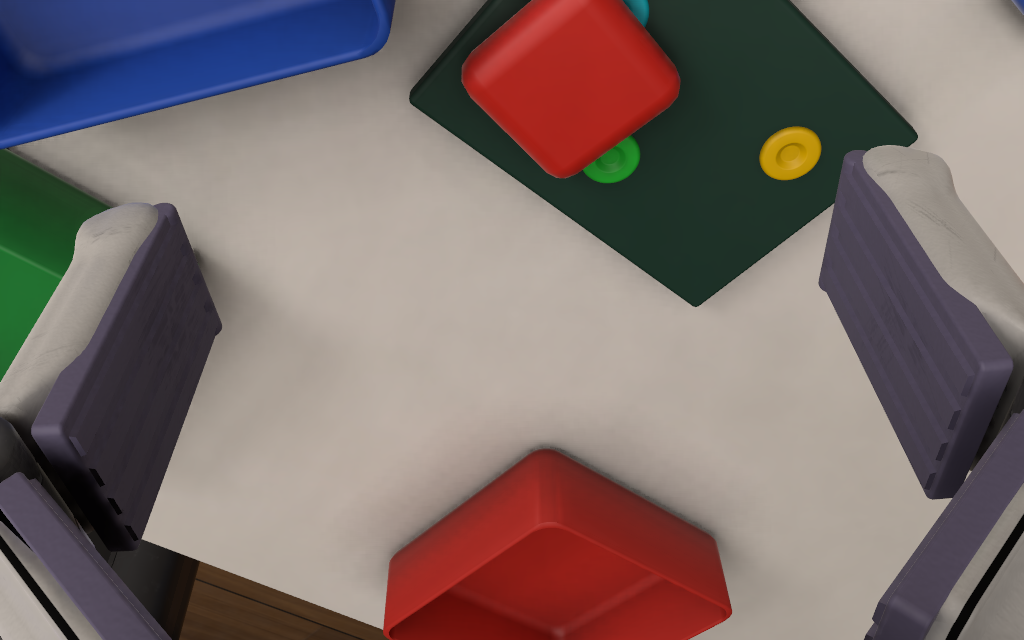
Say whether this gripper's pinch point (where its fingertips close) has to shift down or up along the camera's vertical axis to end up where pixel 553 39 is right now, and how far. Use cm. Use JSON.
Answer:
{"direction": "up", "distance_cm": 6.7}

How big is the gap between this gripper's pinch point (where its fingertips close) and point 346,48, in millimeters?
126

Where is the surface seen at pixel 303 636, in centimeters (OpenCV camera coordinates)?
(-49.4, 75.0, 209.4)

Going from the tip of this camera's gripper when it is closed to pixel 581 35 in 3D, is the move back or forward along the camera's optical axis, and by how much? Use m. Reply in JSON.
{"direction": "forward", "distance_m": 0.113}

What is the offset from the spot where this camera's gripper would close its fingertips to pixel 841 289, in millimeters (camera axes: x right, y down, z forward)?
(49, 8, -4)

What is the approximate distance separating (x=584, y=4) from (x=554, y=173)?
56 mm

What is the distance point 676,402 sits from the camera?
400 millimetres

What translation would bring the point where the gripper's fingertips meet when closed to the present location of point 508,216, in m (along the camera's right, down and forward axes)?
(-0.001, -0.026, 0.192)

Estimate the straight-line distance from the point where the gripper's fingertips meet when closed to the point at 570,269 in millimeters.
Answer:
211

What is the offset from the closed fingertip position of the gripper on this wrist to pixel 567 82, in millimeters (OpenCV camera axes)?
(16, -57, 123)

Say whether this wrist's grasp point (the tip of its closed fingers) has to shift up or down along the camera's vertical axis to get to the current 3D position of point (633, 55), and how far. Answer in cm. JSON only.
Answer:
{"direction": "up", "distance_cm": 6.4}

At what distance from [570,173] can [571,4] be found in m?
0.055

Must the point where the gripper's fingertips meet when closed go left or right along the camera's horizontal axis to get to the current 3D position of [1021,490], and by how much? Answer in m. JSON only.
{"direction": "right", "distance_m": 0.047}

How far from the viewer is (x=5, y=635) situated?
0.087 meters

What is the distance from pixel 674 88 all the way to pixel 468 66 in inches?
2.43

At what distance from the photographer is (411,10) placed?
0.899ft

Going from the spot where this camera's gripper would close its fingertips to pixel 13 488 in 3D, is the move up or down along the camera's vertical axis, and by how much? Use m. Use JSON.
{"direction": "down", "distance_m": 0.030}

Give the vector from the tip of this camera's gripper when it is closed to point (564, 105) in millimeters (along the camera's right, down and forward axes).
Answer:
(16, -52, 128)

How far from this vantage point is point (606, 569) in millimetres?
487

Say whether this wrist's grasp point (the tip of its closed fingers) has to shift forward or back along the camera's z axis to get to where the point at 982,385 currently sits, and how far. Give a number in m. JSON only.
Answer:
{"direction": "back", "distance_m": 0.041}
